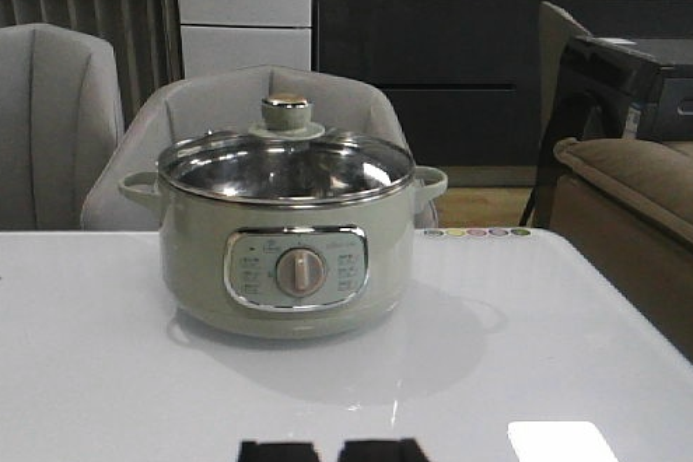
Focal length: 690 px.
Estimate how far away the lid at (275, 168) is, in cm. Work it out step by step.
True span: about 23.2 cm
Endpoints: (158, 171), (413, 165)
Apparent span = sqrt((413 - 158)^2 + (171 - 165)^2) = 255 px
Distance from the camera = focal length * true span / apparent span = 690 * 23.2 / 255 = 62.8 cm
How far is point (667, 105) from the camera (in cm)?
167.9
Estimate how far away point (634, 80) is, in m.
1.754
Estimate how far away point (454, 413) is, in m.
0.541
